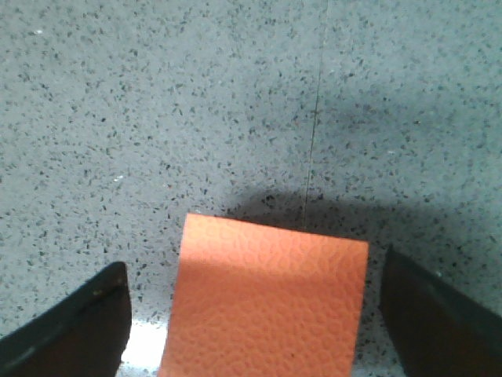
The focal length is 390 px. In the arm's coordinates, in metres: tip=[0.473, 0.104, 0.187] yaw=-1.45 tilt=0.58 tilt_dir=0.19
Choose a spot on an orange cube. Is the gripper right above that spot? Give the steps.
Orange cube: at (267, 301)
Where the gripper would land: (259, 284)
Error right in the image ~ 0.002 m
Error up in the image ~ -0.005 m
Image right, in the arm's axes = (cos(yaw), sin(yaw)) = (cos(-1.45), sin(-1.45)) = (0.121, -0.993)
Image up, in the arm's axes = (-sin(yaw), cos(yaw)) = (0.993, 0.121)
Move = error right * image right + error up * image up = 0.002 * (0.121, -0.993) + (-0.005) * (0.993, 0.121) = (-0.005, -0.003) m
Goal = tip + move = (0.473, 0.104) + (-0.005, -0.003) = (0.468, 0.101) m
Distance to move = sqrt((-0.005)**2 + (-0.003)**2) = 0.006 m
Lined up (within 0.02 m)? 0.006 < 0.02, so yes
